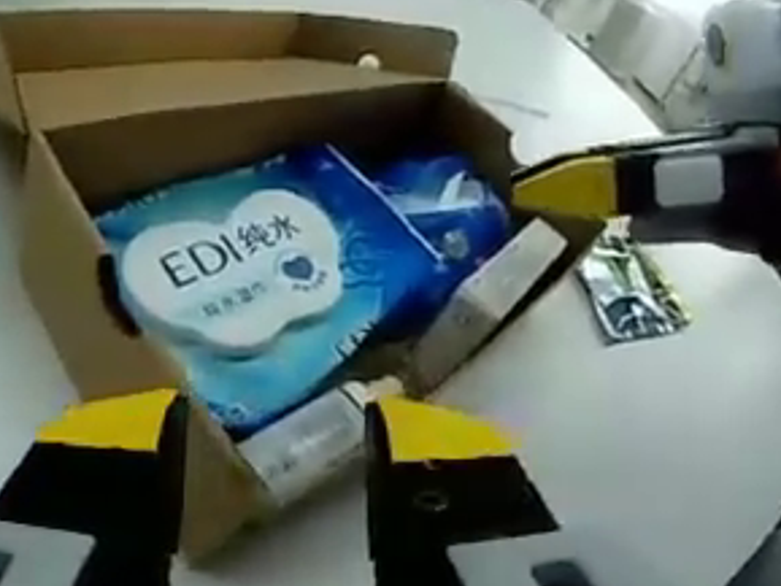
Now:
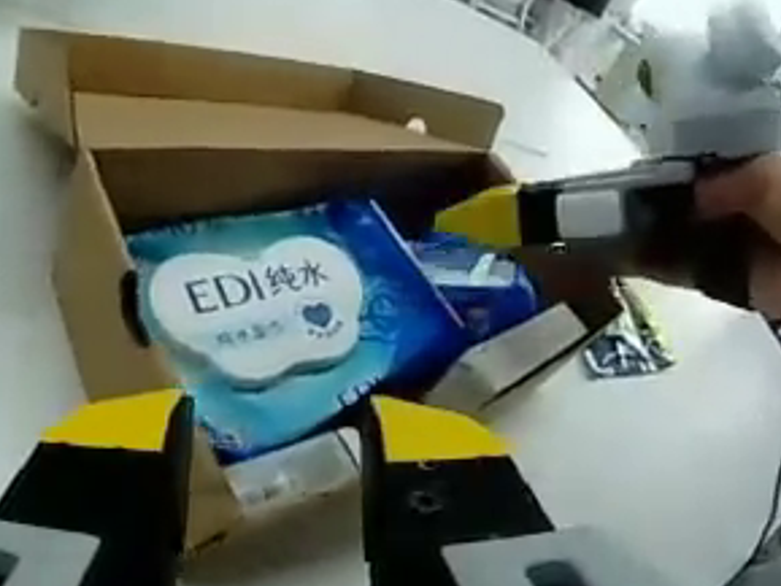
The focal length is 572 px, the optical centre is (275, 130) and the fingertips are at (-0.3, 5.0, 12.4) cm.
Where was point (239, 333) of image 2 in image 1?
[224, 301]
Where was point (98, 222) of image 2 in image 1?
[63, 206]
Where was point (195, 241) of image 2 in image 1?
[160, 211]
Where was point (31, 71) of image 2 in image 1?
out of view
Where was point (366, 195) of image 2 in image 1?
[322, 140]
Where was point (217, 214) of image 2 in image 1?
[179, 180]
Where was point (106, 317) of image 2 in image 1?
[84, 302]
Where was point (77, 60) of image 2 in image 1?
[14, 40]
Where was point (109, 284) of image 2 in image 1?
[84, 270]
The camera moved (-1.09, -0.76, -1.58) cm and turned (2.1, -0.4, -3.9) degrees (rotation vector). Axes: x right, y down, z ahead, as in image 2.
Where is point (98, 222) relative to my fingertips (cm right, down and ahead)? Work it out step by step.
Same point in image 1: (63, 206)
Lens distortion: too large to triangulate
Estimated depth ≈ 19.8 cm
Right of the camera ≈ -6.4 cm
Down from the camera ≈ 3.3 cm
Offset = (right, down, depth) - fingertips = (-6.4, 3.3, 19.8) - (-0.3, 5.0, 12.4) = (-6.1, -1.7, 7.4) cm
If I closed now, would that point be between the fingertips? no
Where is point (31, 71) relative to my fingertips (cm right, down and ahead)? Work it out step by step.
Same point in image 1: out of view, so can't triangulate
Estimated depth ≈ 30.3 cm
Right of the camera ≈ -13.9 cm
Down from the camera ≈ -3.4 cm
Offset = (right, down, depth) - fingertips = (-13.9, -3.4, 30.3) - (-0.3, 5.0, 12.4) = (-13.6, -8.4, 17.9) cm
If I closed now, would that point be between the fingertips? no
